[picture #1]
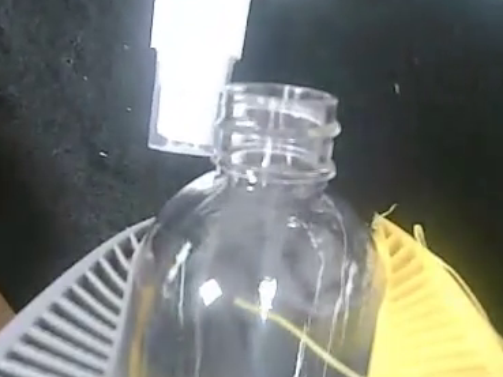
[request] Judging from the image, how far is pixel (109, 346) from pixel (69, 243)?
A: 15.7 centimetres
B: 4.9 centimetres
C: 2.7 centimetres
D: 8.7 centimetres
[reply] D
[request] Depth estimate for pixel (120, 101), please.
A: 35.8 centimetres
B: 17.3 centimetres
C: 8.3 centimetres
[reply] B
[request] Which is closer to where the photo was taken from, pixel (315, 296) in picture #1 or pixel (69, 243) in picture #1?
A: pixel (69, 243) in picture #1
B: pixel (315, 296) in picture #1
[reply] B
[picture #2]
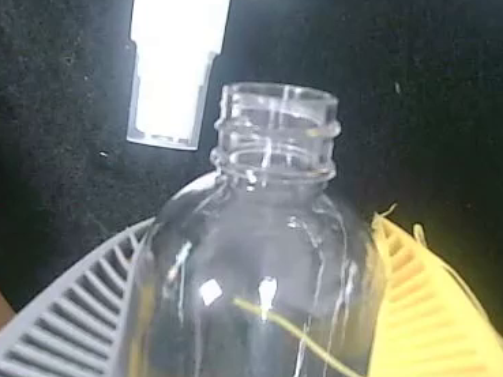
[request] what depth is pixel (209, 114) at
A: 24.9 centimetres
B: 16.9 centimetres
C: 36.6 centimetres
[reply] B
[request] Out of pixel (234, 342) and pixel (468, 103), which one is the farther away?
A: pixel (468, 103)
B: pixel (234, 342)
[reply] A
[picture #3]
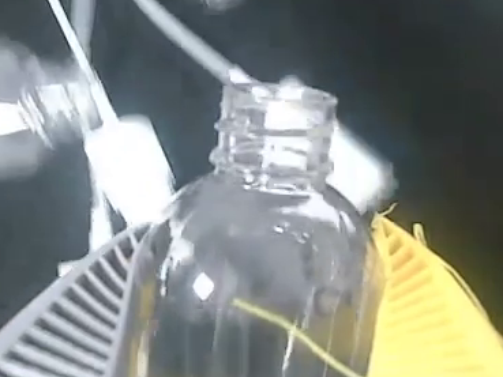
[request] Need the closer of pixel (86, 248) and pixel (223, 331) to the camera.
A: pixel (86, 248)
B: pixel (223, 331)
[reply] B
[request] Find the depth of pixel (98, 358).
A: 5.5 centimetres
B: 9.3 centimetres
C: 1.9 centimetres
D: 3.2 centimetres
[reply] B
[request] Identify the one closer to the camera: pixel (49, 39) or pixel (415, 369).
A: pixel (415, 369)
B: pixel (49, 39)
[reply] A
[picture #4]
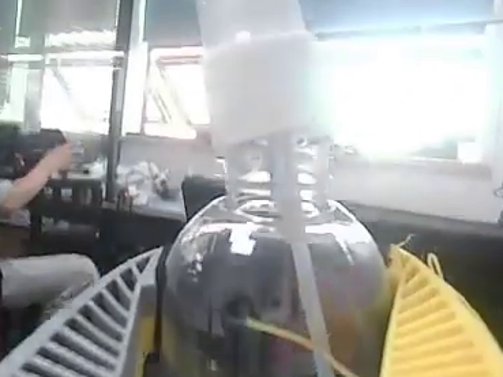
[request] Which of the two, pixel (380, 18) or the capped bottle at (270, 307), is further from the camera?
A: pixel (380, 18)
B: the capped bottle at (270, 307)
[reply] A
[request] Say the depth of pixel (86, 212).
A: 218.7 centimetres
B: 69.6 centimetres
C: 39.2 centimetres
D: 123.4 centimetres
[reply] A
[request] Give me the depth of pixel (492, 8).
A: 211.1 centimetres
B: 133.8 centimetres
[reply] A
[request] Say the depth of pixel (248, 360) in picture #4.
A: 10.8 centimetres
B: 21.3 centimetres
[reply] A
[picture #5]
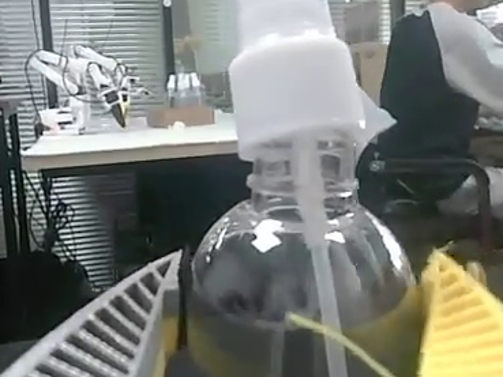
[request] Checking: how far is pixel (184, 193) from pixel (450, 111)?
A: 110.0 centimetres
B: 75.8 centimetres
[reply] B
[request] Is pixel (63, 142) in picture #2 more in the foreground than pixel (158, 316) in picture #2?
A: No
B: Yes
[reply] A
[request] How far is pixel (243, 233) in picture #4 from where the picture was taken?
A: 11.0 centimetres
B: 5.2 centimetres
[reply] A
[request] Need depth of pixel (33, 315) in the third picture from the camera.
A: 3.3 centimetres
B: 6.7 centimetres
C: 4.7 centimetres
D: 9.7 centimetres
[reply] D
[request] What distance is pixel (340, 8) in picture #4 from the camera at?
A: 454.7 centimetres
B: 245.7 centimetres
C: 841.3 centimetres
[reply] B
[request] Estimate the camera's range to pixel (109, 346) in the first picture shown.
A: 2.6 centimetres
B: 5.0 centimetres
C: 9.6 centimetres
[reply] C
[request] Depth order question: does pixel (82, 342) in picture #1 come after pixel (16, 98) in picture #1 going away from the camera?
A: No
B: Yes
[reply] A
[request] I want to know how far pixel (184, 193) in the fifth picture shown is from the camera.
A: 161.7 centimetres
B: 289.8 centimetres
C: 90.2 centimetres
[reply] A
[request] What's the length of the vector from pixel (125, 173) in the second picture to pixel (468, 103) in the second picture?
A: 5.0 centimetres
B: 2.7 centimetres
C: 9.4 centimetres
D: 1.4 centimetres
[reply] C
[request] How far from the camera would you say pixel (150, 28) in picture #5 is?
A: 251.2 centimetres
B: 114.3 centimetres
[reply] A
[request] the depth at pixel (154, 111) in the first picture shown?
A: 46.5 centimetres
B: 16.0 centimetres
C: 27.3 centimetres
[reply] B
